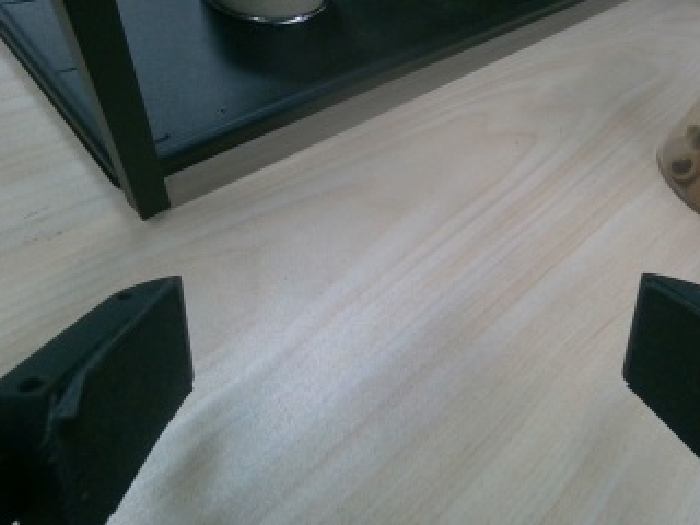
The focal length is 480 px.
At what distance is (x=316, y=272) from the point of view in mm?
151

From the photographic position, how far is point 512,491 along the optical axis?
12.3 cm

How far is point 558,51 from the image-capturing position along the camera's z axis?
25.5cm

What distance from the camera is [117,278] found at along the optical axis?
0.14 meters

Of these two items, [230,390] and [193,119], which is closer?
[230,390]

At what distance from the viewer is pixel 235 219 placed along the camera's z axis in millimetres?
158

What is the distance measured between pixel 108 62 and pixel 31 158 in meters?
0.07

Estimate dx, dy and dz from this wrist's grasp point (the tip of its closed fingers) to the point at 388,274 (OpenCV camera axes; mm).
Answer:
(0, -4, 42)

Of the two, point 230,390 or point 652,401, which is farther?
point 230,390

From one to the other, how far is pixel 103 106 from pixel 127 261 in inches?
1.88

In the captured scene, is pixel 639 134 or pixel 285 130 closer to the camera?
pixel 285 130

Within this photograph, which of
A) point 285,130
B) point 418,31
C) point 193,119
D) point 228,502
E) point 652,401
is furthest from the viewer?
point 418,31

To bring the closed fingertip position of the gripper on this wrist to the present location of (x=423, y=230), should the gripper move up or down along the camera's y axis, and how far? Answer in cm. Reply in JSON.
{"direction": "up", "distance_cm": 1.9}

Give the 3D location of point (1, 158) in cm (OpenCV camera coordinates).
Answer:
(-11.4, -3.4, 15.7)

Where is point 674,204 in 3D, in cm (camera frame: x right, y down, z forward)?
(13.8, -2.5, 19.8)

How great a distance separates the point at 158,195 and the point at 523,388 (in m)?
0.12

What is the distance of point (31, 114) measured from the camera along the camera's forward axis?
16.9 cm

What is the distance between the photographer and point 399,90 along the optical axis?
21.1 centimetres

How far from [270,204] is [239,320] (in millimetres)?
45

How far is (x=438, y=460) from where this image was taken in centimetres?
12.5

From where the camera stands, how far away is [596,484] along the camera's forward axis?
12.7 centimetres

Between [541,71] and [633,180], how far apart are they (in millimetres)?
77

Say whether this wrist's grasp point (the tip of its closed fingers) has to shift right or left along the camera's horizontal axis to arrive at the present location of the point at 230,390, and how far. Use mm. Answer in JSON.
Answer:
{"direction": "left", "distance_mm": 44}

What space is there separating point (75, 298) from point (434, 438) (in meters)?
0.11

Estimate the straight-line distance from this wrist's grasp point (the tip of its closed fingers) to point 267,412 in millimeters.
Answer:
48

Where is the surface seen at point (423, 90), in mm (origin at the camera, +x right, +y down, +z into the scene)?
(33, -78, 213)

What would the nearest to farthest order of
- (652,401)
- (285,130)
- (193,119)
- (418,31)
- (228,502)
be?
(652,401) < (228,502) < (193,119) < (285,130) < (418,31)
